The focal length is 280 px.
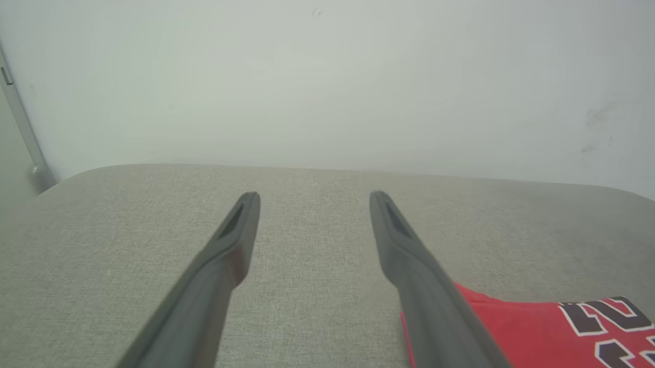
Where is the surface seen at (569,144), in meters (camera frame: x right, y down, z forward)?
(0.641, -0.106, 0.720)

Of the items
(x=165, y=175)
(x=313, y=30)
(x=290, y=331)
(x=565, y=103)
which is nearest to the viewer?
(x=290, y=331)

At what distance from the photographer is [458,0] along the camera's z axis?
0.546m

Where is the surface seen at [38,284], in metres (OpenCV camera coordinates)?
(-0.260, 0.091, 0.238)

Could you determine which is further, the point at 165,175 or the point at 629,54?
the point at 629,54

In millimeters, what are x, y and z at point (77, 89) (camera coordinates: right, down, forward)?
(-552, -209, 589)

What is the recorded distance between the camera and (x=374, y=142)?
67.8cm

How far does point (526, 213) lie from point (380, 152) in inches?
13.83

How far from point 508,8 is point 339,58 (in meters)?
0.365

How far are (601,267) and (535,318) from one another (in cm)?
16.1

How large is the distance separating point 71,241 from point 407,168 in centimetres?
64.8

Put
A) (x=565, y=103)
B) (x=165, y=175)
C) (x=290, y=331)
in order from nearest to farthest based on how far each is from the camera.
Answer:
(x=290, y=331), (x=165, y=175), (x=565, y=103)

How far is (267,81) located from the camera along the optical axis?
0.599m

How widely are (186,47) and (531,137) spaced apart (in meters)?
0.840

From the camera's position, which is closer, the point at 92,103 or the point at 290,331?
the point at 290,331

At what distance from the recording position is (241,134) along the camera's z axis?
0.654m

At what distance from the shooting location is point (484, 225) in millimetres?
363

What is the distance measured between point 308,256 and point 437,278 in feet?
0.760

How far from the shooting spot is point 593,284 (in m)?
0.286

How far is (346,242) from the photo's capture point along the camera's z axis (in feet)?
1.023

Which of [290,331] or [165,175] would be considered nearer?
[290,331]

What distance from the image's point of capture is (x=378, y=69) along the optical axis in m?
0.600

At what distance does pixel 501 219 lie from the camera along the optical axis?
0.380 metres
